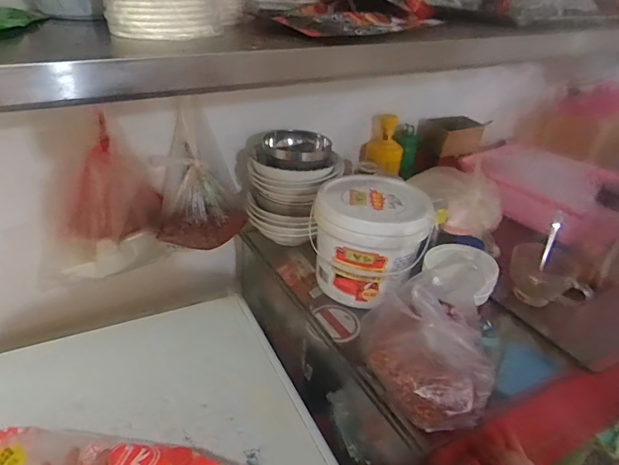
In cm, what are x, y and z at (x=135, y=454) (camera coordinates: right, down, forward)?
(-21.2, 27.1, 50.9)

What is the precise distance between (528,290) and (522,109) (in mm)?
670

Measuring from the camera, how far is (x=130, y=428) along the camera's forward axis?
650mm

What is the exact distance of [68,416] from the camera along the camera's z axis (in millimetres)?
659

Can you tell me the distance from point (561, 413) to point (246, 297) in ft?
2.437

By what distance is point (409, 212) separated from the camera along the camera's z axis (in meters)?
0.721

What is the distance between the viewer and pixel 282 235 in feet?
2.785

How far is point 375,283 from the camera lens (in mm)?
738

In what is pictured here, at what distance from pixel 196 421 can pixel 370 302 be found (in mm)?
342

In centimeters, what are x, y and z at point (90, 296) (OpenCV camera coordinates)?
(-45.7, 13.4, 86.2)

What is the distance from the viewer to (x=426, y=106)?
3.483 feet

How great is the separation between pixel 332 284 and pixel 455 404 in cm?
27.3

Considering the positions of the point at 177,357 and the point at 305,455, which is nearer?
the point at 305,455

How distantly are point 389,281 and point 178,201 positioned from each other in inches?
16.50

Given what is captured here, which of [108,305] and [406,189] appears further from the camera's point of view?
[108,305]

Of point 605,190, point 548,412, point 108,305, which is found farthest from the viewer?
point 548,412

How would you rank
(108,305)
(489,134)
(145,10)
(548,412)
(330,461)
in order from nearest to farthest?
(145,10) → (330,461) → (108,305) → (548,412) → (489,134)

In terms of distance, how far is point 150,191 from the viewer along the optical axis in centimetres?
81.7

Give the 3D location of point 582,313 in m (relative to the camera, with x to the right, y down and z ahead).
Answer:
(0.494, 0.147, 0.827)

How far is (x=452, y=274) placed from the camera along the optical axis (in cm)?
55.3

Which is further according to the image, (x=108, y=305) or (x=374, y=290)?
(x=108, y=305)

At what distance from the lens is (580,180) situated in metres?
0.935

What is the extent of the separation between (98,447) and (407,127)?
33.80 inches
